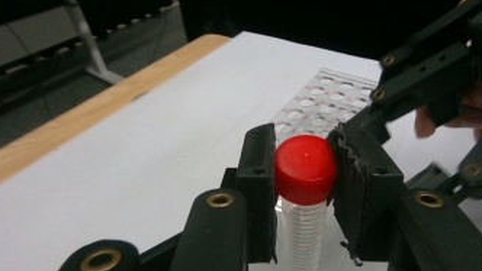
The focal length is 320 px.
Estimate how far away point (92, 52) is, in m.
1.608
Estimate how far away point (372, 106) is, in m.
0.168
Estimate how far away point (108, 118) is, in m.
0.432
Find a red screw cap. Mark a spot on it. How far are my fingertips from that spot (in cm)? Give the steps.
Where the fingertips would meet: at (302, 162), depth ≈ 11.4 cm
Red screw cap: at (307, 171), depth ≈ 8.6 cm
Forward = object depth − fingertip depth = 8.6 − 11.4 = -2.8 cm
Right of the fingertips ≈ -0.1 cm
Down from the fingertips ≈ 0.1 cm
Total distance = √(forward² + right² + down²) = √((-2.8)² + (-0.1)² + 0.1²) = 2.8 cm
